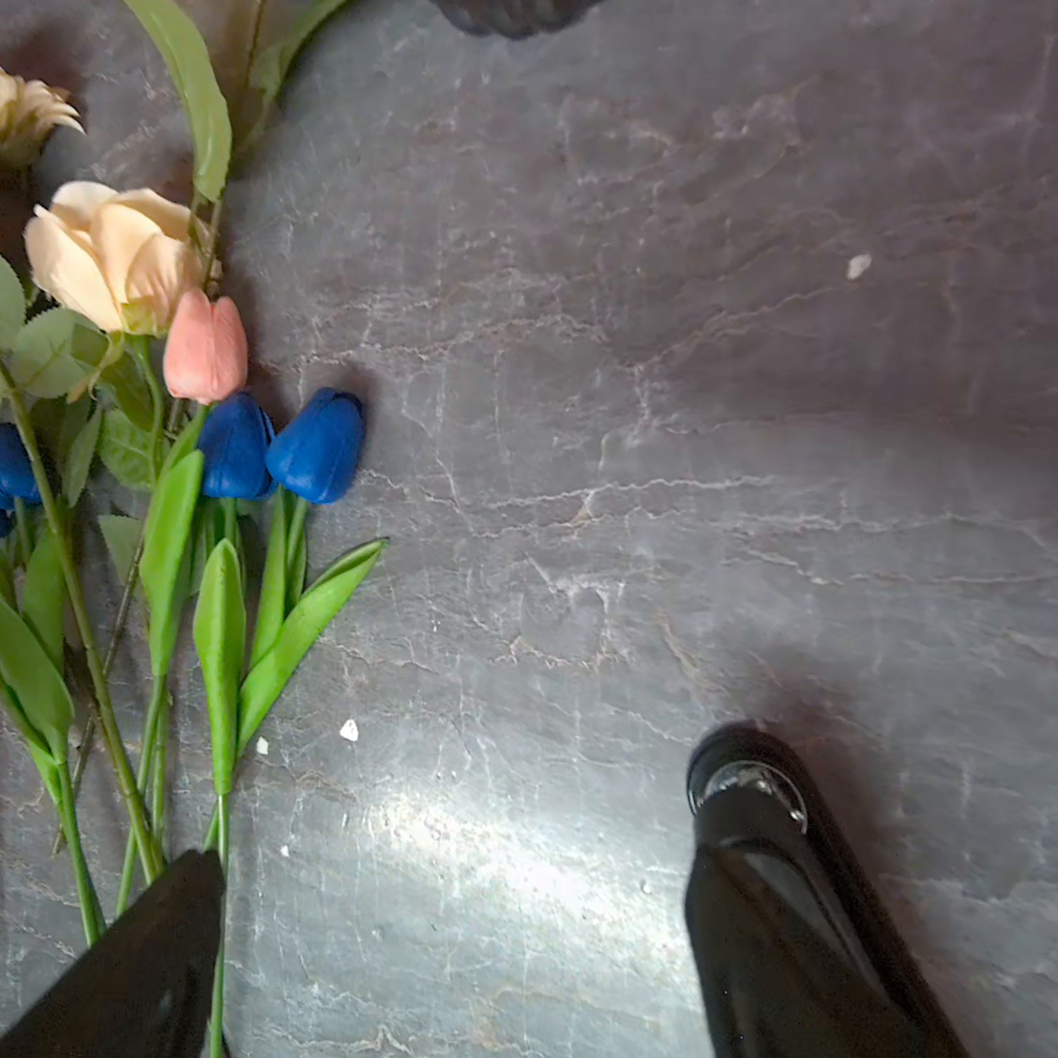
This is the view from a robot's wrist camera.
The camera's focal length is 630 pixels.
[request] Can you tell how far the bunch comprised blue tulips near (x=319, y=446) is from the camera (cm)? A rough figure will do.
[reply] 25 centimeters
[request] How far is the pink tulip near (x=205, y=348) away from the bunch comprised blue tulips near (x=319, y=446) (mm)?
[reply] 71 millimeters
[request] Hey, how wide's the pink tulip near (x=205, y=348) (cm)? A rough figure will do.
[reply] 3 centimeters
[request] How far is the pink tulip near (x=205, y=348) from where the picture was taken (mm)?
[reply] 268 millimeters
